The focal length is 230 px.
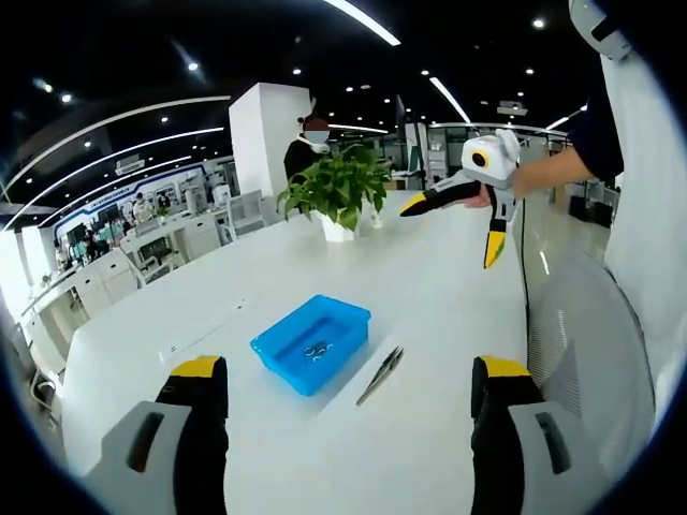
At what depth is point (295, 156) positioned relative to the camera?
1494 mm

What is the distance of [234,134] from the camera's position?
10.088ft

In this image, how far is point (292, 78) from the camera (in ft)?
9.021

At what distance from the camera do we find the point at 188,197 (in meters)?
2.609

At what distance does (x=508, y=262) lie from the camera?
1.704ft

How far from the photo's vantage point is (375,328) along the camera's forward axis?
0.387 meters

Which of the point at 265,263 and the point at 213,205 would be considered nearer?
the point at 265,263

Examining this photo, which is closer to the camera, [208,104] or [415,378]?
[415,378]

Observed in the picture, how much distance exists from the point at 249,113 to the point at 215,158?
11.379 ft

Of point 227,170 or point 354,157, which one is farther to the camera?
point 227,170

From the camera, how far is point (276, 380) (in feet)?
0.976

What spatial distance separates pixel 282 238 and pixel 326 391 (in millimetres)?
775

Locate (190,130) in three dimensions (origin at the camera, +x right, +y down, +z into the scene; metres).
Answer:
(-3.403, -2.764, 3.430)

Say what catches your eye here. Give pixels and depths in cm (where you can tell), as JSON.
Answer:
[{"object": "person", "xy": [316, 146]}, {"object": "container", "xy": [311, 343], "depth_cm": 36.7}]

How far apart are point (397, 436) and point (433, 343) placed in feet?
0.553

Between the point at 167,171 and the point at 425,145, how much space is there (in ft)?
22.874

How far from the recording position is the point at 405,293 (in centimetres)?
47.7

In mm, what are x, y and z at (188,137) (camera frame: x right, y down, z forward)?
(-3783, -2854, 3813)
